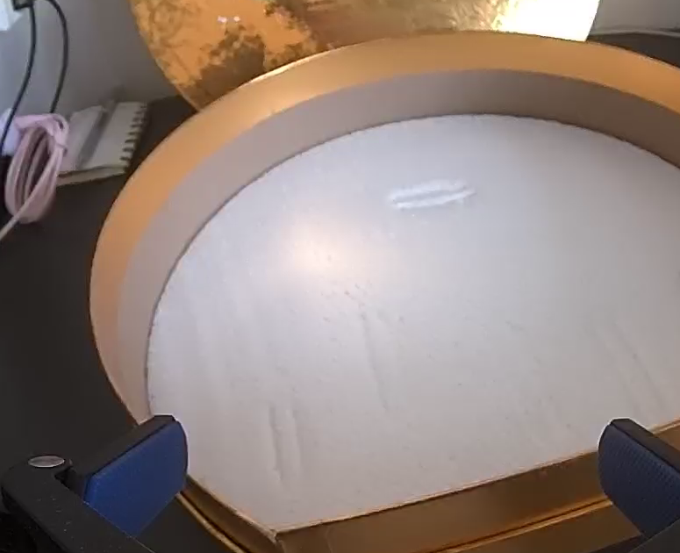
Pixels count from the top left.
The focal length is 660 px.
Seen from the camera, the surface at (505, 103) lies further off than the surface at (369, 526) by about 27cm.
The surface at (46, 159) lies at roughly 53cm from the camera.
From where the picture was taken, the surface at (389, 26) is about 47cm away.
